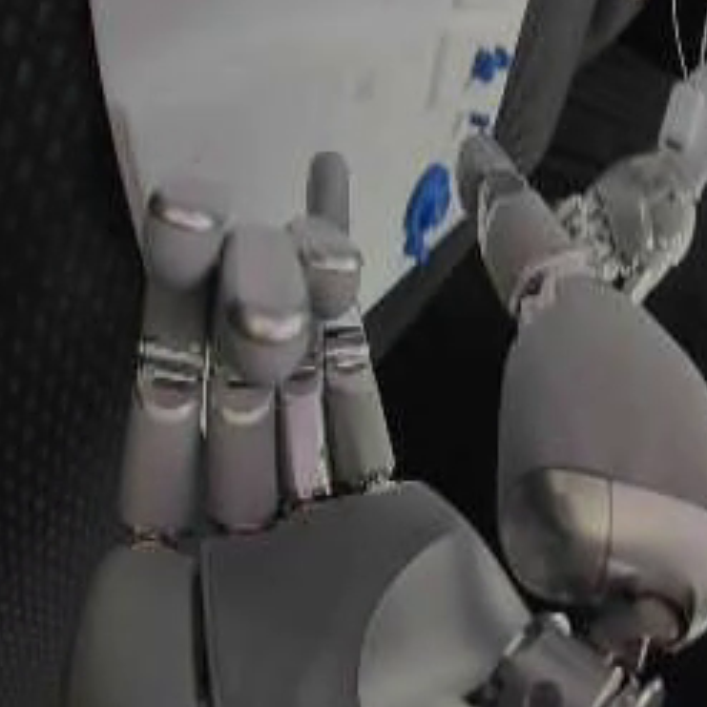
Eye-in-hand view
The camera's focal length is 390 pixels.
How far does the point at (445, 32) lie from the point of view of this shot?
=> around 21.4 centimeters
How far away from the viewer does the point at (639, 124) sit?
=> around 141.6 centimeters
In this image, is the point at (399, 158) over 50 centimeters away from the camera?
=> no
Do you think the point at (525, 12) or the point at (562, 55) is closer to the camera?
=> the point at (525, 12)
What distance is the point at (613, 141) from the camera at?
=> around 132.2 centimeters
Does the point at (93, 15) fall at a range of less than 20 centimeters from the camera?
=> yes
